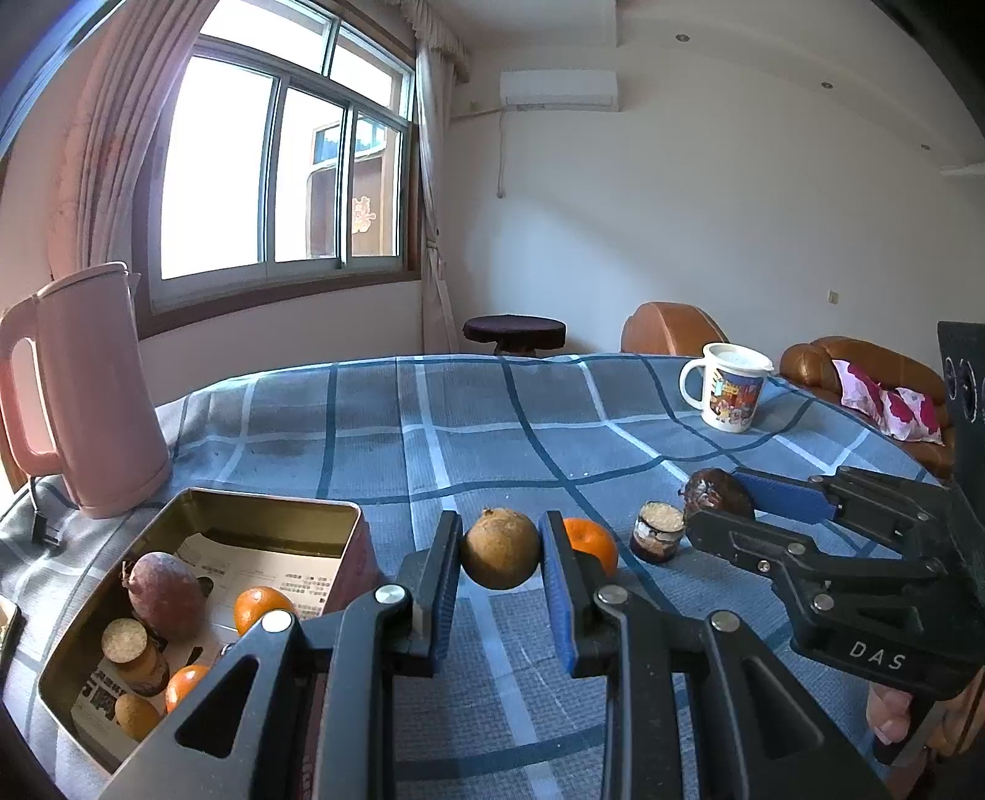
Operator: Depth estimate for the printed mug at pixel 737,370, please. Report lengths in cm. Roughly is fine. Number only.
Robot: 38
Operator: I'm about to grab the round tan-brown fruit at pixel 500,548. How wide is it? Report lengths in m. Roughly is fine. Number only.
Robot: 0.02
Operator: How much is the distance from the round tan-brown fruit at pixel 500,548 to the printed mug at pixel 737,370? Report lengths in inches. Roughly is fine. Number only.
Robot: 16
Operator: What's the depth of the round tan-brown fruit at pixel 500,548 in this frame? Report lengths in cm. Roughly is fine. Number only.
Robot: 10
